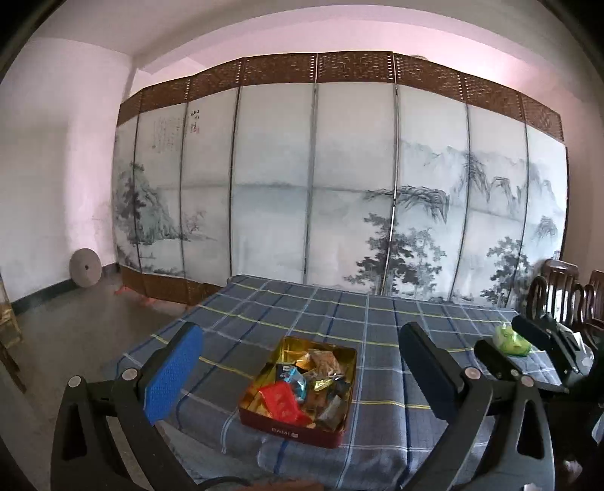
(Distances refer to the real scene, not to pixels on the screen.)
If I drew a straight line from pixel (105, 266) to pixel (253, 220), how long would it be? The distance is about 245.1 centimetres.
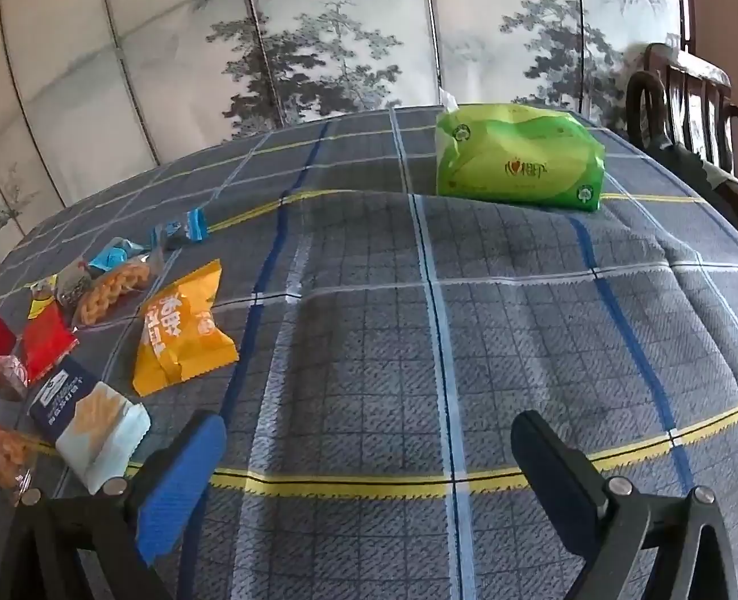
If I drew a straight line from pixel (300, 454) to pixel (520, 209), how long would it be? The distance is about 19.8 centimetres.
